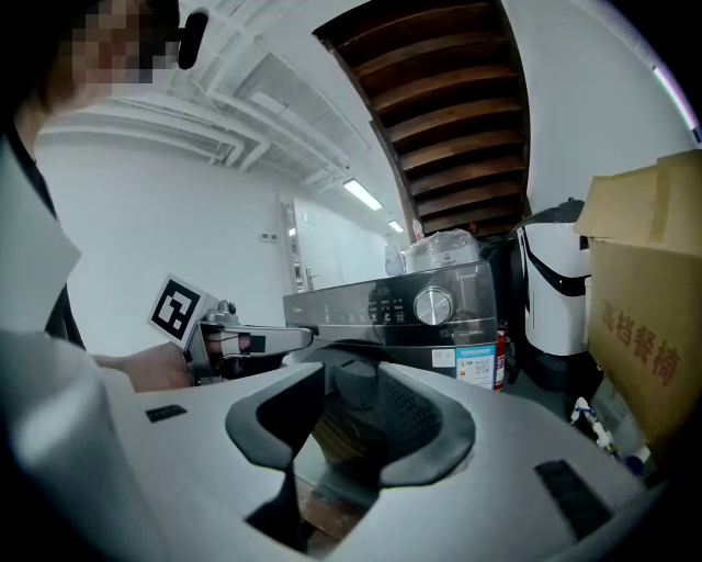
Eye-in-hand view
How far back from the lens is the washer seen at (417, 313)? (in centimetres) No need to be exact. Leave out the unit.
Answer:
27
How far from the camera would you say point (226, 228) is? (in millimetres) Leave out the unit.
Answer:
1230
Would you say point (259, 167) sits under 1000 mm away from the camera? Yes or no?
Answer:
no
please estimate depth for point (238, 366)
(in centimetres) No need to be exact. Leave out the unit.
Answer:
17
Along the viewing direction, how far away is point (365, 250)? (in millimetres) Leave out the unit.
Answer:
3431
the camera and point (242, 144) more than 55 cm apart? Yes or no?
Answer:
yes
